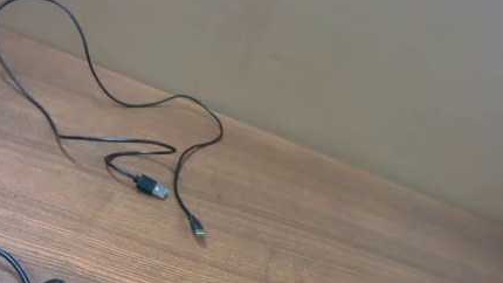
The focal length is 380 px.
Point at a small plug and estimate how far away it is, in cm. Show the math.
Position in the image: (149, 186)
Endpoints: (136, 180), (166, 195)
Size in the image = √((166 − 136)² + (195 − 180)²) = 34 px
Physical size ≈ 3.3 cm
Depth = focal length × physical size / size in the image = 380 × 3.3 / 34 = 36.9 cm
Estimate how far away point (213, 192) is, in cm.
43.2
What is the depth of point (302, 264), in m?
0.388
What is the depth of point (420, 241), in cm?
52.9
